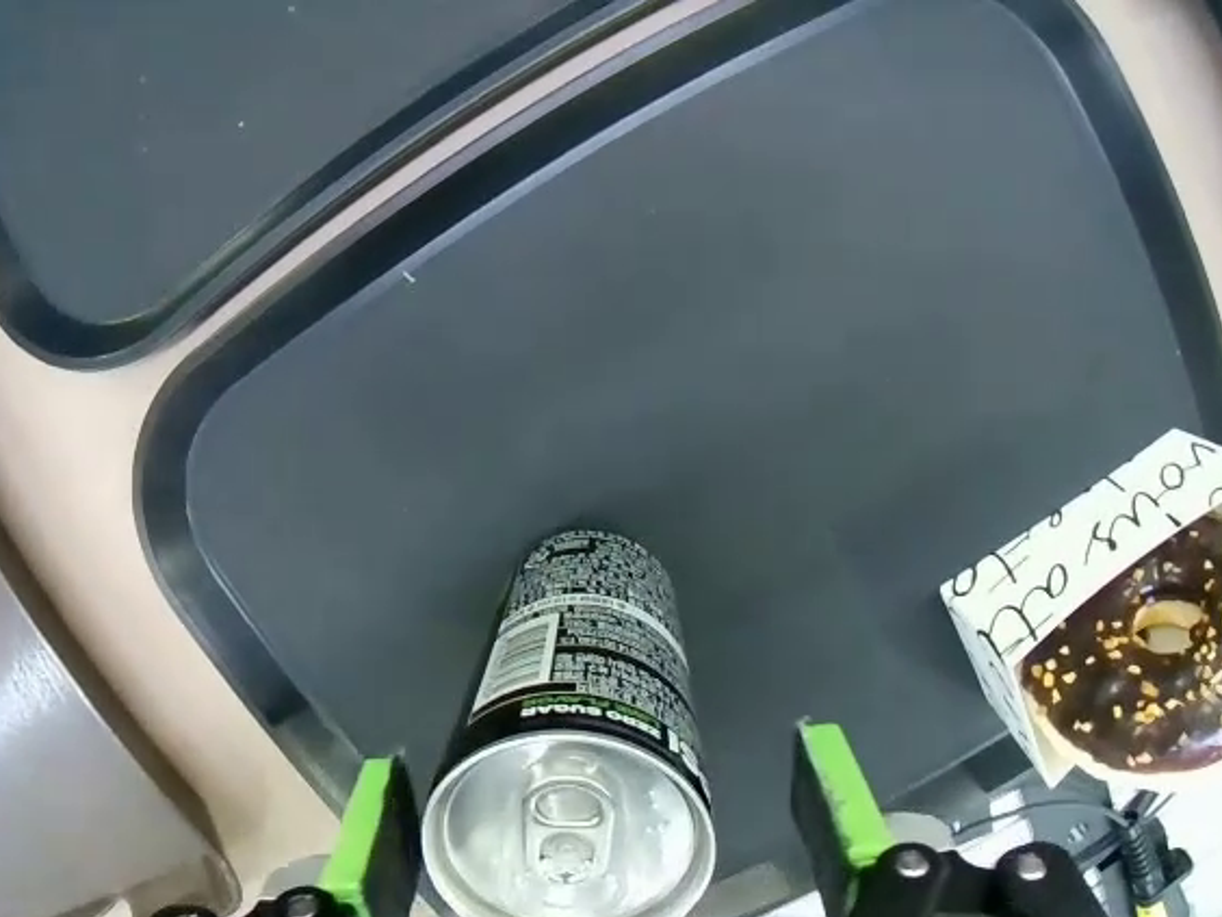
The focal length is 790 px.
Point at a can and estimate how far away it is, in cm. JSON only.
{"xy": [568, 829], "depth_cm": 12.8}
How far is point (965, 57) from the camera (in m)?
0.18
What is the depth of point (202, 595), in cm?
24.5
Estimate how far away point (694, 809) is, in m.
0.12
